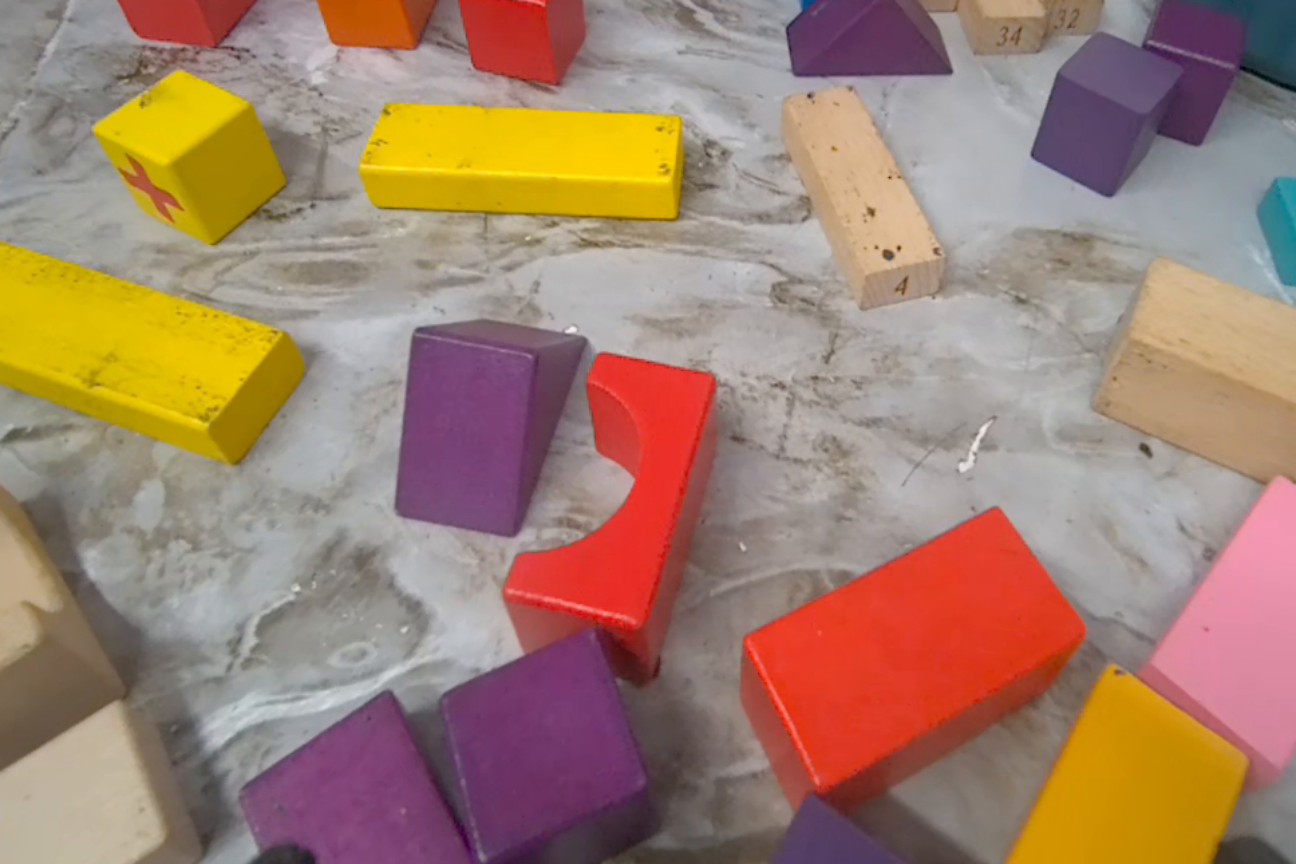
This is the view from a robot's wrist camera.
| the purple brick at <486, 390> width estimate | 3.3 cm. |
| the purple cube at <1111, 99> - width | 3.2 cm. |
| line length the purple brick at <486, 390> to the purple cube at <1111, 99> | 19.3 cm. |
| depth reading for the purple cube at <1111, 99> | 26.6 cm. |
